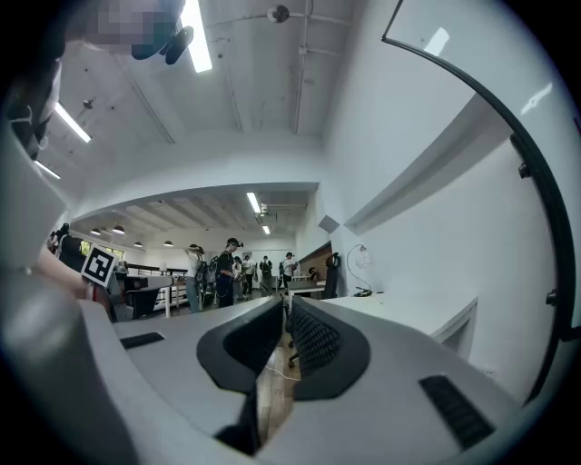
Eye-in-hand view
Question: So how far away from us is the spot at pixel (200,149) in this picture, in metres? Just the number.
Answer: 1.93

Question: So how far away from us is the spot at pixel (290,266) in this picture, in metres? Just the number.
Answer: 4.65

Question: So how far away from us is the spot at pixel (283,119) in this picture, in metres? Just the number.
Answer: 1.91

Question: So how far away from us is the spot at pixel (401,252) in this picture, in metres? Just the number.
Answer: 0.83

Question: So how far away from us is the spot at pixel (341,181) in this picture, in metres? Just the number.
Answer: 1.46

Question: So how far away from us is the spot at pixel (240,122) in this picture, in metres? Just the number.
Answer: 1.82

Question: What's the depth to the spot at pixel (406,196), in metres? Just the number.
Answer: 0.76

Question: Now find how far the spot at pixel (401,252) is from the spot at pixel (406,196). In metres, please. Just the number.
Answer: 0.40

